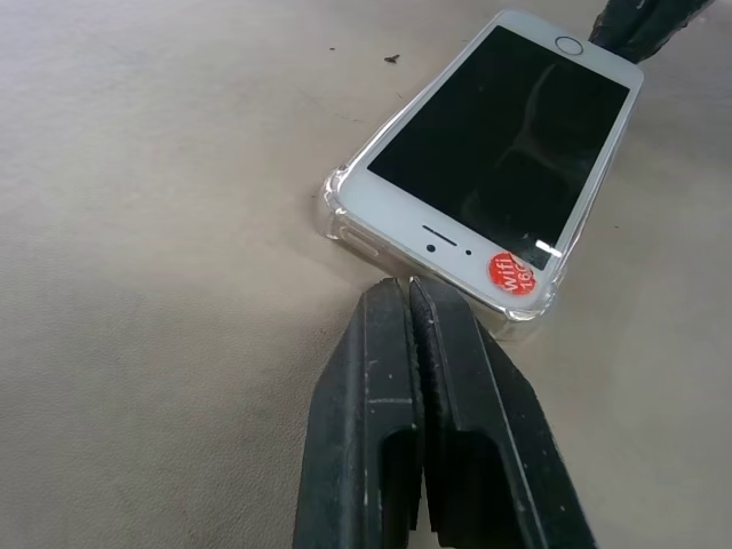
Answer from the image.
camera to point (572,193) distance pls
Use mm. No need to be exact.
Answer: 121
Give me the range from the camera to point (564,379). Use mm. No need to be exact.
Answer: 104
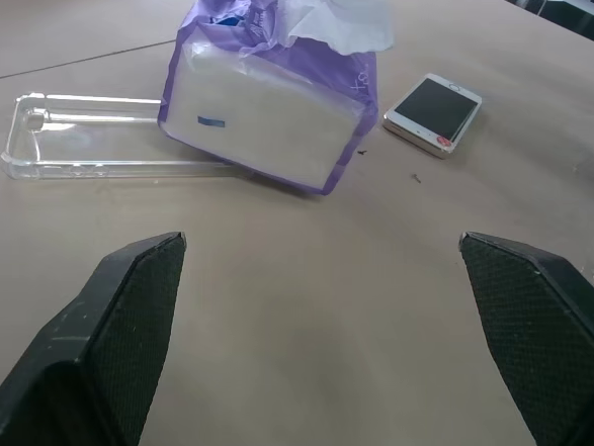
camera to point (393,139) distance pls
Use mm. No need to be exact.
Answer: 283
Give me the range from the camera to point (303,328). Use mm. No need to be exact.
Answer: 154
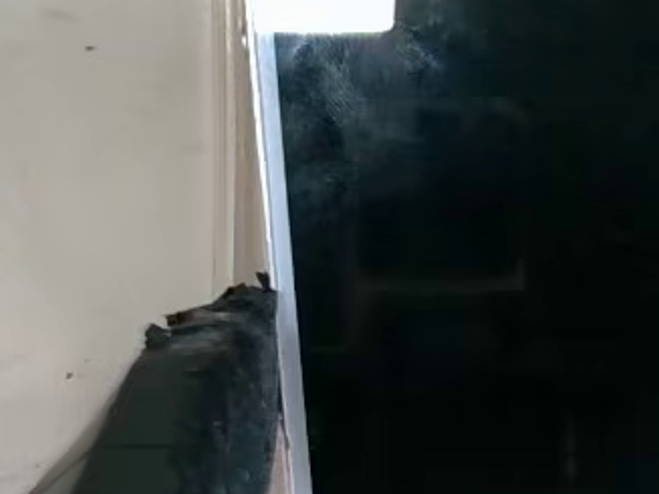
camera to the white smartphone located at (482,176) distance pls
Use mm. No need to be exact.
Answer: 90
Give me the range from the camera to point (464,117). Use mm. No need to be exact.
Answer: 90
